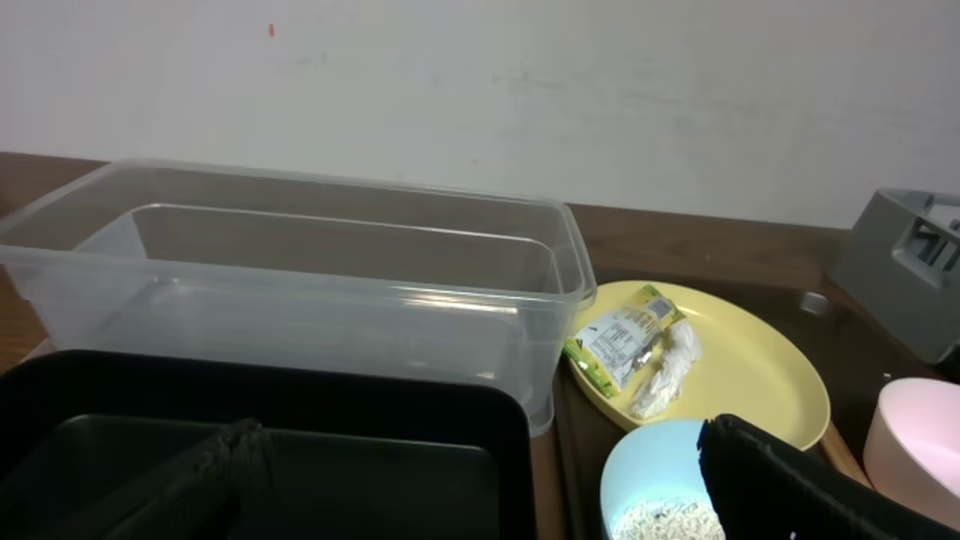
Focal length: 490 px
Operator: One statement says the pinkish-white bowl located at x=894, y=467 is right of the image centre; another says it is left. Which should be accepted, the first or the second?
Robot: the first
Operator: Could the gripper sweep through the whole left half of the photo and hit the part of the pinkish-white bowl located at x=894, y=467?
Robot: no
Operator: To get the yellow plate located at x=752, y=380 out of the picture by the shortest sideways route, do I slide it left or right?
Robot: right
